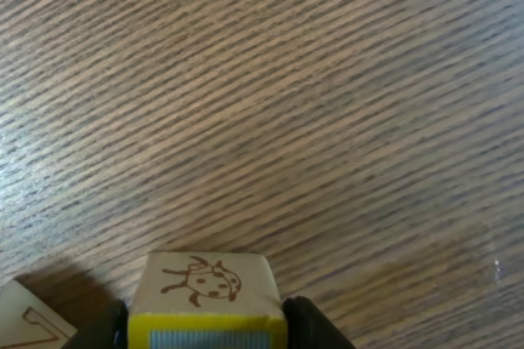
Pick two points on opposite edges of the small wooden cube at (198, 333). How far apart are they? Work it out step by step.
Actual size ≈ 2.9 cm
Edge pixels: (129, 333), (287, 333)
Size in the image = 287 − 129 = 158 px
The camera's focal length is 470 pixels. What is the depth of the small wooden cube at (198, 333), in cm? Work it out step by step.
Distance from the camera = focal length × actual size ÷ size in the image = 470 × 2.9 ÷ 158 = 8.6 cm
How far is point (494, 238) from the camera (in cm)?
11.4
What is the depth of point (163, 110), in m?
0.108
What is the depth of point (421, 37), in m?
0.106
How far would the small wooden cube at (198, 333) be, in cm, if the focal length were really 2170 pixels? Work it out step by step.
Distance from the camera = focal length × actual size ÷ size in the image = 2170 × 2.9 ÷ 158 = 39.8 cm
